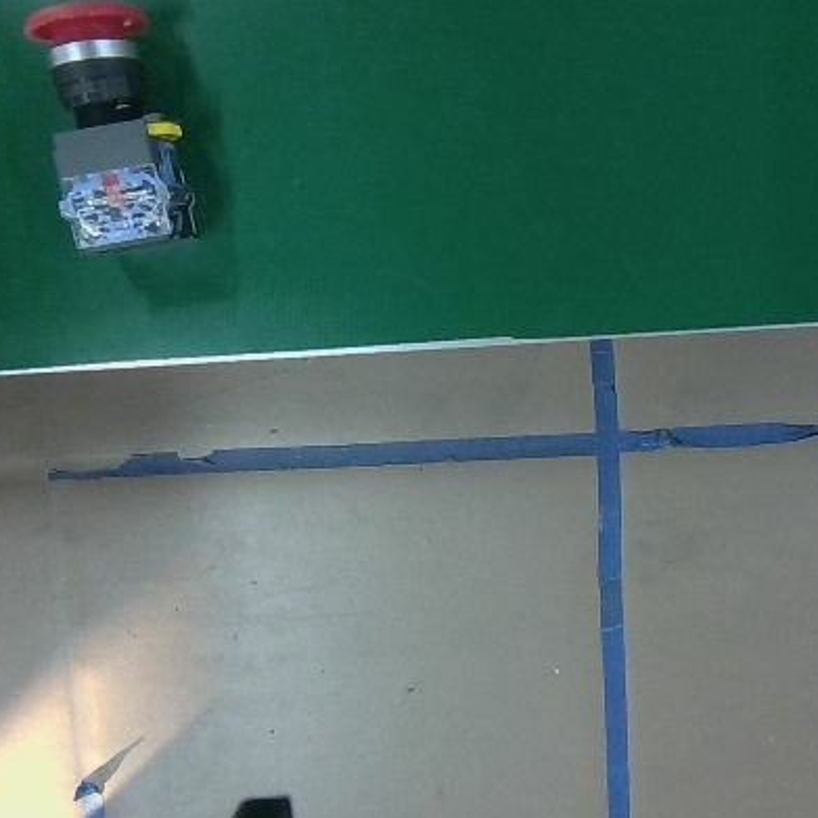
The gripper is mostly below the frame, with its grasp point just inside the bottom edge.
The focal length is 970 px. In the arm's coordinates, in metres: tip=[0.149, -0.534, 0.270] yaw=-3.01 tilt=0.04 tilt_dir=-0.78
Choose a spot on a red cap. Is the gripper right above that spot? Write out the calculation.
Red cap: at (82, 19)
Spot straight below the gripper: (557, 541)
Gap right in the picture ≈ -0.158 m
Gap up in the picture ≈ 0.194 m
Picture right, in the arm's axes = (cos(yaw), sin(yaw)) = (cos(-3.01), sin(-3.01)) = (-0.991, -0.131)
Picture up, in the arm's axes = (-sin(yaw), cos(yaw)) = (0.131, -0.991)
Move = gap right · picture right + gap up · picture up = -0.158 · (-0.991, -0.131) + 0.194 · (0.131, -0.991) = (0.182, -0.172) m
Goal = tip + move = (0.149, -0.534) + (0.182, -0.172) = (0.331, -0.706) m
Distance to move = √(0.182² + (-0.172)²) = 0.250 m
Lined up (within 0.02 m)? 0.250 ≥ 0.02, so no
